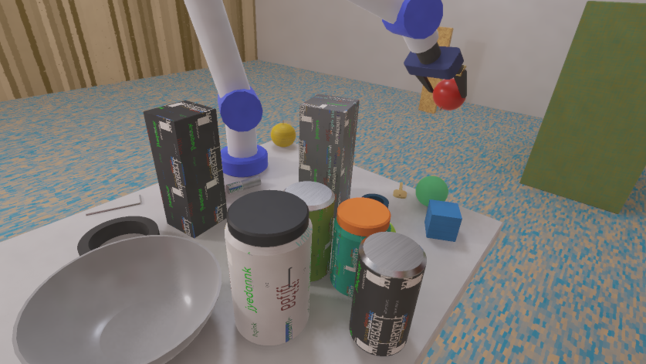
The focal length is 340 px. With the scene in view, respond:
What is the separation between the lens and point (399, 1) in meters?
0.596

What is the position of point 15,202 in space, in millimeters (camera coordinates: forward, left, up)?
(1628, 1462, -99)

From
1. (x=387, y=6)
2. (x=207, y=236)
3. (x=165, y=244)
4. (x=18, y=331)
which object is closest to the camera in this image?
(x=18, y=331)

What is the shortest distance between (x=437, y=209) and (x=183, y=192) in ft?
1.263

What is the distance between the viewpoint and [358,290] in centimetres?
34.8

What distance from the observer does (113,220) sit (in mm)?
517

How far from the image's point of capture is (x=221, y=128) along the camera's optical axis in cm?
257.7

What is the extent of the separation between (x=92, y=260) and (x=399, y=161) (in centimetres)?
197.4

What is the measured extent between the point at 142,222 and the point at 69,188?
1609 millimetres

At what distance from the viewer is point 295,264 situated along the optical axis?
328 millimetres

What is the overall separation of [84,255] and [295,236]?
266 mm

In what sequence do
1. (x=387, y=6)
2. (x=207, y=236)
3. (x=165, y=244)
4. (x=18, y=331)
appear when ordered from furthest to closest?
(x=387, y=6) → (x=207, y=236) → (x=165, y=244) → (x=18, y=331)

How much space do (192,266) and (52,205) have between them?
164.1cm

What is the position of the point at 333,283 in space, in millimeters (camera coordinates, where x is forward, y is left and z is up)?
(444, -15, -130)

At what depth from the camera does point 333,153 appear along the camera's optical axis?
53.3 cm

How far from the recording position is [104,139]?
2312 millimetres

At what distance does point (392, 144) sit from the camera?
246.2cm

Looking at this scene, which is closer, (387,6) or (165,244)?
(165,244)

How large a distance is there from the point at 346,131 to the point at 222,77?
10.17 inches

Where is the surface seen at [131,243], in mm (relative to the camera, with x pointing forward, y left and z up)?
(427, 237, -76)

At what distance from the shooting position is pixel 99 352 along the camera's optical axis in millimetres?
355

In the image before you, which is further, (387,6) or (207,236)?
(387,6)

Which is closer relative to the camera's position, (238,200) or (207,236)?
(238,200)
